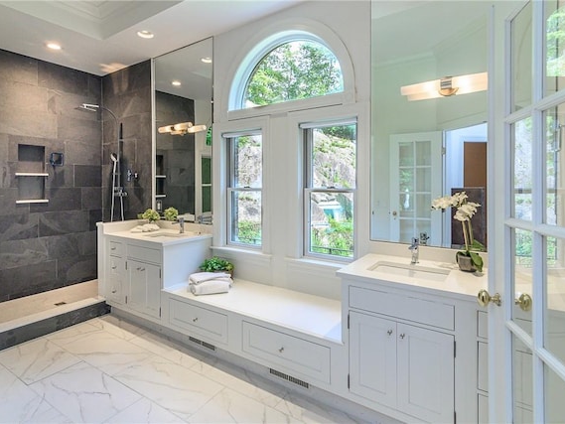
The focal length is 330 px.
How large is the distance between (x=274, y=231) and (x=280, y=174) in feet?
1.74

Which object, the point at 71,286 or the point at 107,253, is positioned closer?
the point at 107,253

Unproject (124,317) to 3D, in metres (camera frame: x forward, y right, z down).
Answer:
(3.47, -1.67, 1.12)

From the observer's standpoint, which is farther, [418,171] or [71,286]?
[71,286]

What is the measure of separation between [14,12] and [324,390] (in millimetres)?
3960

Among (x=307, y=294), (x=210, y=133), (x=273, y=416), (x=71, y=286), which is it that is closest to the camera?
(x=273, y=416)

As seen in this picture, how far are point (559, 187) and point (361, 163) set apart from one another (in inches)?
65.3

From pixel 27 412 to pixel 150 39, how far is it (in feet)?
10.7

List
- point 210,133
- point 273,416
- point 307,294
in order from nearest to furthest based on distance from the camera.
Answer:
point 273,416
point 307,294
point 210,133

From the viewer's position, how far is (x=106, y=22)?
3.26m

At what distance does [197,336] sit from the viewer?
8.92 ft

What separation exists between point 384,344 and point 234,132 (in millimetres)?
2335

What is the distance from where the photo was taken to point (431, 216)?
2300 mm

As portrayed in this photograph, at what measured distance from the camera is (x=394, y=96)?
239cm

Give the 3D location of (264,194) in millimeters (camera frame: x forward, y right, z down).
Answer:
(3058, -166, -167)

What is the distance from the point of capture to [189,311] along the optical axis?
276 cm

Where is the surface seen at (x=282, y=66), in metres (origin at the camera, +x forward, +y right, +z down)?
(3.02, 0.00, -1.35)

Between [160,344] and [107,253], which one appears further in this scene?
[107,253]

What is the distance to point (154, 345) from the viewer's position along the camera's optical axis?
115 inches

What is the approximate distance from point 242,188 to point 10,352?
7.95ft

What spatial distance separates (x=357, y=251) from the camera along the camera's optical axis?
2.58 meters

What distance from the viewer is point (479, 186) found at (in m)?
2.11

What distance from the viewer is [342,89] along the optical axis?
266 cm
